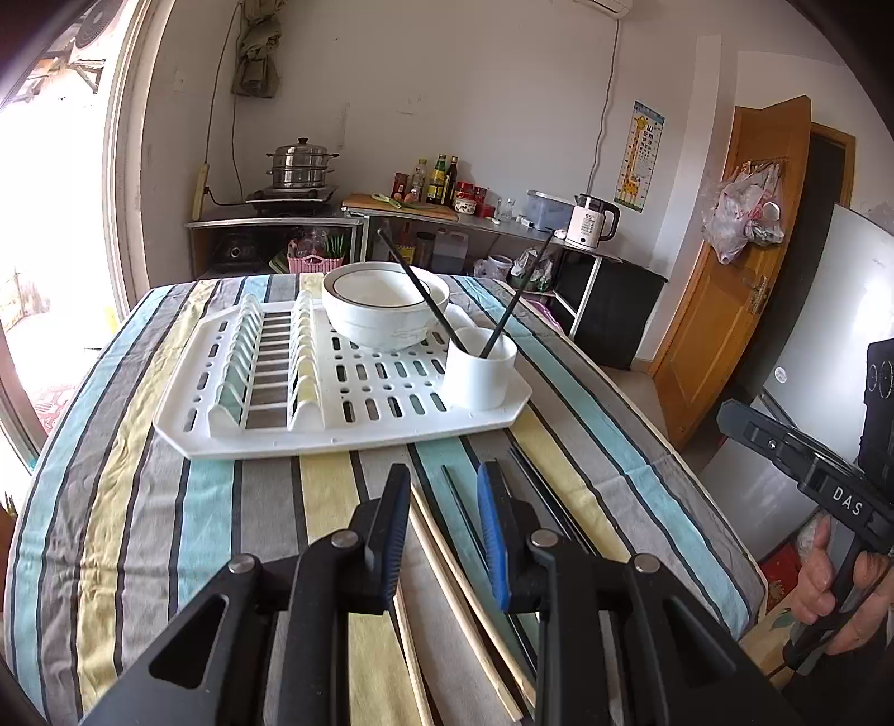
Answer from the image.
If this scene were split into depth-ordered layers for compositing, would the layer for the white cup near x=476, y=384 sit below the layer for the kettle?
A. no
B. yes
A.

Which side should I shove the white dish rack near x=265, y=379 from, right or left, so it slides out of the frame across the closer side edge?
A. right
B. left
A.

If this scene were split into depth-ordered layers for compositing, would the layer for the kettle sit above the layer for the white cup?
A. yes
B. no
B.

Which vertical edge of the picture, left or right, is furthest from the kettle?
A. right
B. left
B.

